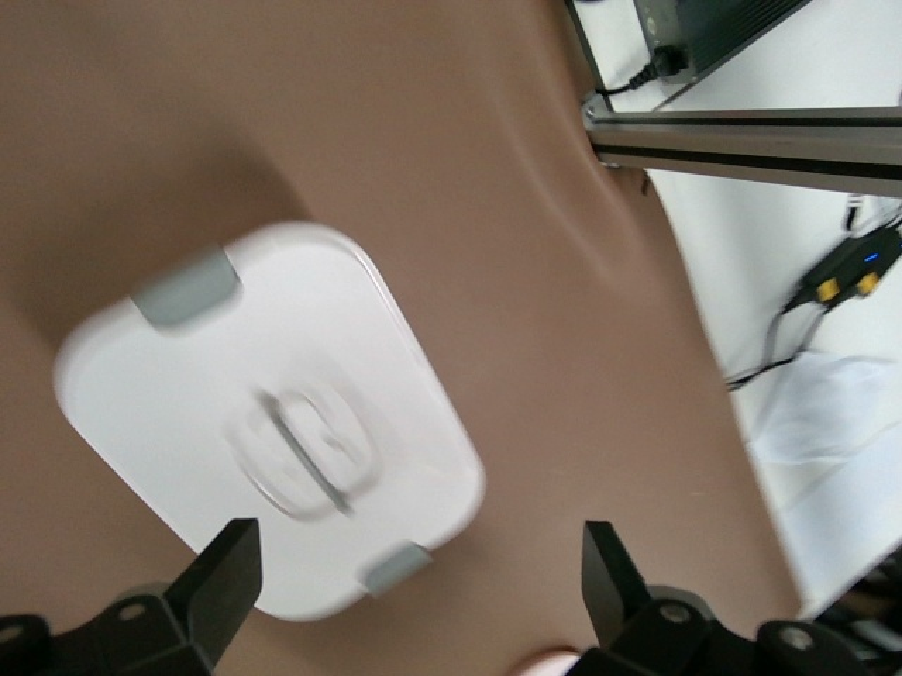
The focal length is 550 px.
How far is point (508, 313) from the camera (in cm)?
63.5
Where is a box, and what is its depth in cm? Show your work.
Location: (324, 338)
Edge pixels: (147, 503), (423, 353)
Span in pixels = √((423 - 147)² + (503 - 353)²) = 314 px
True span ≈ 23.6 cm
Depth = focal length × true span / span in pixels = 550 × 23.6 / 314 = 41.3 cm
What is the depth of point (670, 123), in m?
0.49
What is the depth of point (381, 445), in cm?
45.8
